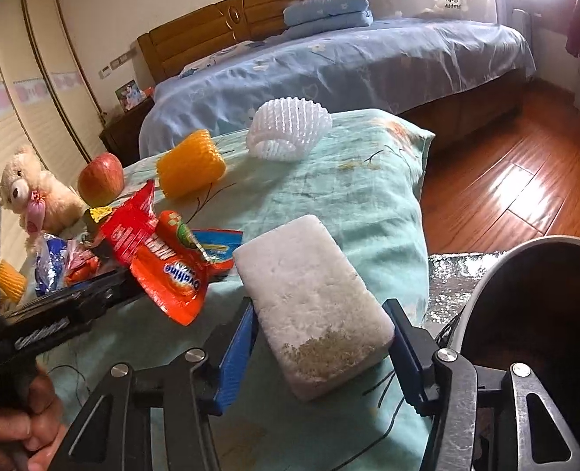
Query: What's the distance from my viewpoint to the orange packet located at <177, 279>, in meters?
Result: 0.155
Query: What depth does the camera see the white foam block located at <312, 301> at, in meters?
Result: 0.103
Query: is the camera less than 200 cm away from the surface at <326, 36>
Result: Yes
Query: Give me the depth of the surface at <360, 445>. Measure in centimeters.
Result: 8.5
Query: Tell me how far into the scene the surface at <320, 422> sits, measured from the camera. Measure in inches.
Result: 3.8
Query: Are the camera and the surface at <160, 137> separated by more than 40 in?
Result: No
